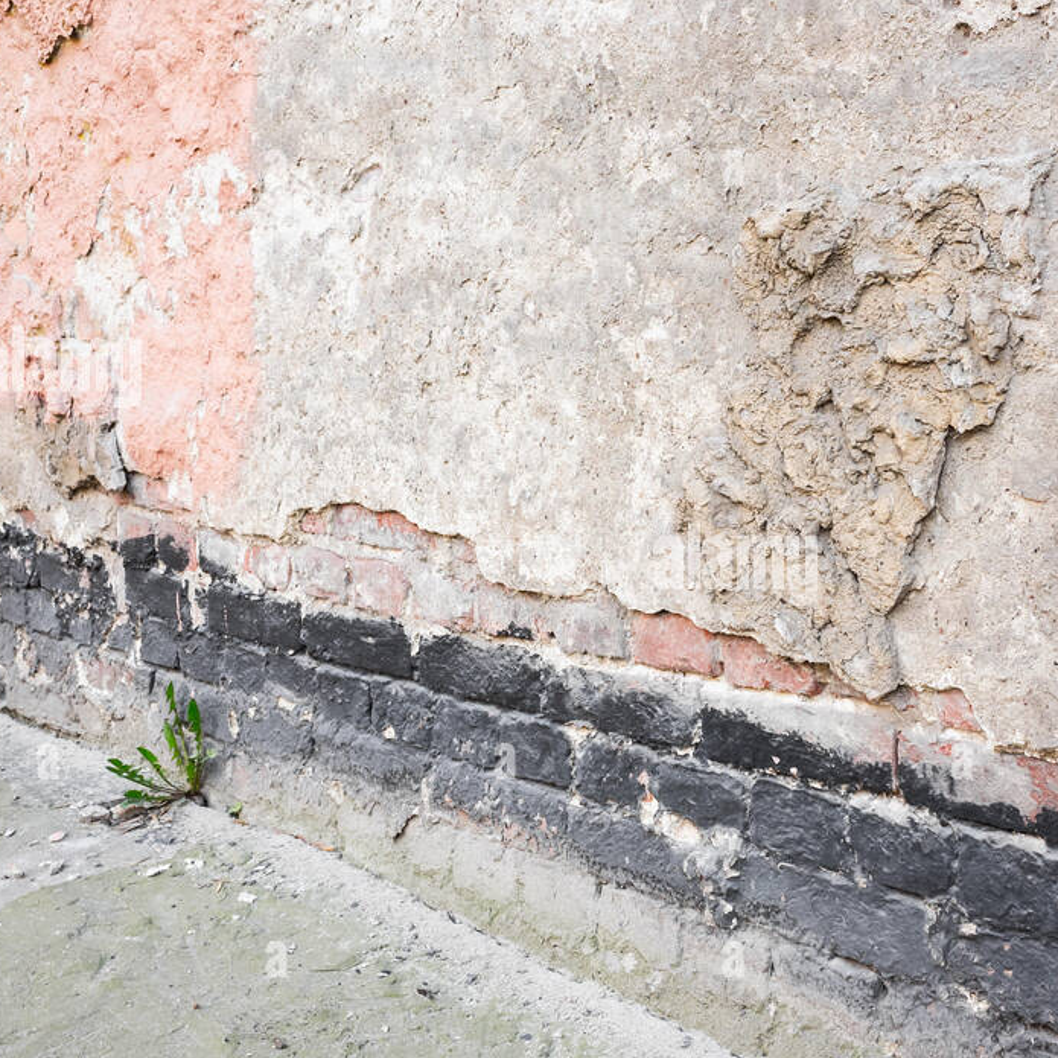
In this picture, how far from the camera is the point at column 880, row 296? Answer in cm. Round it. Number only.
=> 105
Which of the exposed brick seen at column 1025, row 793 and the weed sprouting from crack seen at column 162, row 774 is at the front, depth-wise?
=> exposed brick
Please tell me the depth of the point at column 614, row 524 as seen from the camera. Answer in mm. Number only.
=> 1221
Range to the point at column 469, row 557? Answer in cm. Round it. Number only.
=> 135
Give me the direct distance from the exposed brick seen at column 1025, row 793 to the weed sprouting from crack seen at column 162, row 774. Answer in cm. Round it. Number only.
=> 108
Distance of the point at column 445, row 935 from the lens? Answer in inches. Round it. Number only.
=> 54
